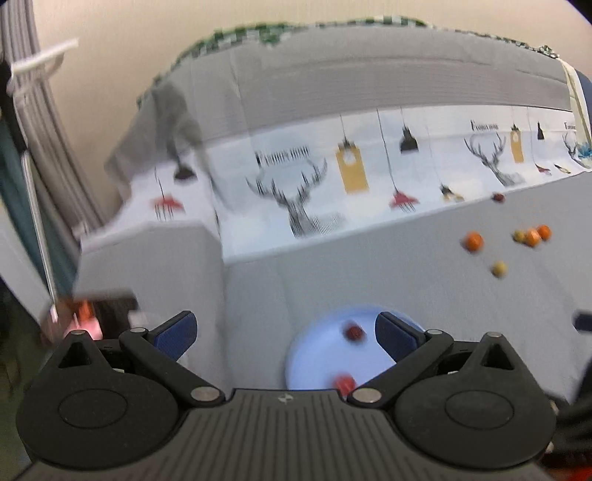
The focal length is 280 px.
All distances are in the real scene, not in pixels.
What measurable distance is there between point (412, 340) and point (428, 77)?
2.398 feet

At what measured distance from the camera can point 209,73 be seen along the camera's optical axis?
0.519 meters

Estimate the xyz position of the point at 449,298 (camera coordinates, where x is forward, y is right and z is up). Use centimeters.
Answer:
(38.7, 26.2, -8.3)

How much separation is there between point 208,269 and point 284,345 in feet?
0.520

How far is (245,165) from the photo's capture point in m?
0.601

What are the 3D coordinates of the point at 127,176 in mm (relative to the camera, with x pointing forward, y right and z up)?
(644, -438, 194)

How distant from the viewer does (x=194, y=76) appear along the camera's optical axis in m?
0.518

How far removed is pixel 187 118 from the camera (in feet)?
1.779

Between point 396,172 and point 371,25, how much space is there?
16.07 inches

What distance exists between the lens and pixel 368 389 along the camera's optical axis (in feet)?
0.204

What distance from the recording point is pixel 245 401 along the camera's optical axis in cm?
5.8

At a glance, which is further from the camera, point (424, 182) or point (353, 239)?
point (424, 182)

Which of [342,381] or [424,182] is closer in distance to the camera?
[342,381]

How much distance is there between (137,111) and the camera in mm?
558

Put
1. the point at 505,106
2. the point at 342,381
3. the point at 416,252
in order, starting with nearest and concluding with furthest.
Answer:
the point at 342,381, the point at 416,252, the point at 505,106

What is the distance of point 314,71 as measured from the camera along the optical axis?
1.760 ft

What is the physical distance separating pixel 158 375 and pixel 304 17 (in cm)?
86.9

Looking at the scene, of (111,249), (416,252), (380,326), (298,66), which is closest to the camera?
(380,326)

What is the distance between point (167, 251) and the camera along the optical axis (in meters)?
0.377

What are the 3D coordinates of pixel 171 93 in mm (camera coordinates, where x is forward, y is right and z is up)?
(528, -272, 358)

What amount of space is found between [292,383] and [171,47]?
863mm

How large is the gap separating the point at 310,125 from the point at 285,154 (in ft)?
0.294

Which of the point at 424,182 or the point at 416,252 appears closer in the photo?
the point at 416,252
